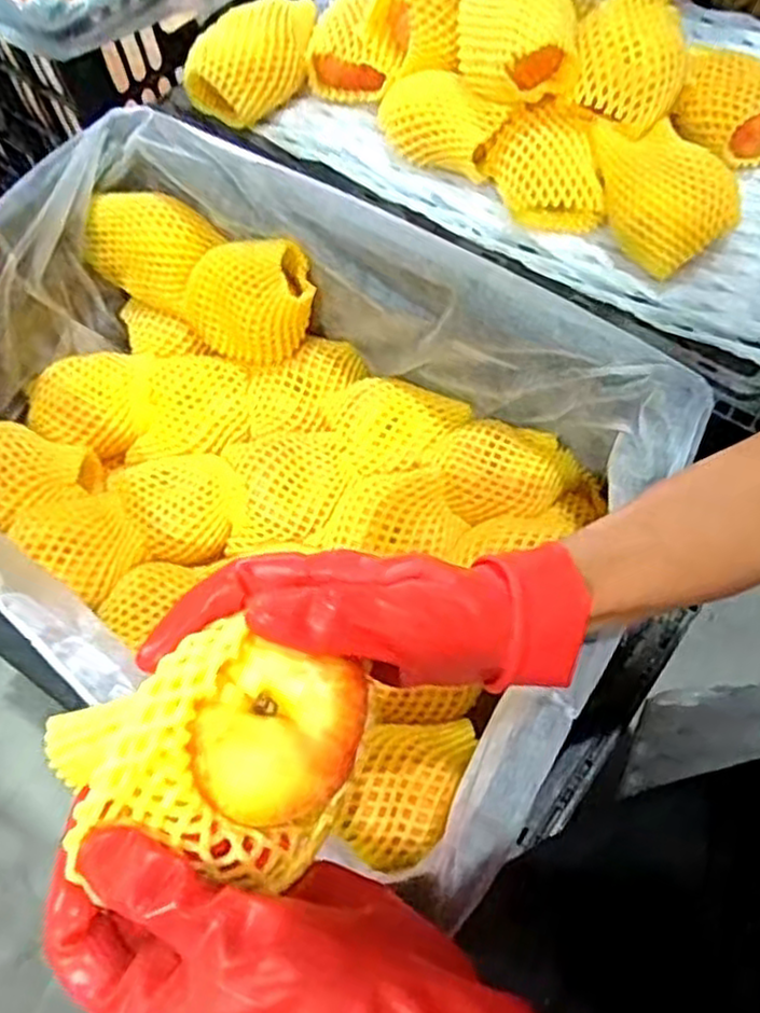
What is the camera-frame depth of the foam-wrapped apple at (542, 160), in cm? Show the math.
Edge pixels: (546, 102), (546, 231)
True span across the view ≈ 9.7 cm
Span in pixels = 231 - 102 = 129 px
Focal length ≈ 760 px
Distance = focal length × true span / span in pixels = 760 × 9.7 / 129 = 57.1 cm
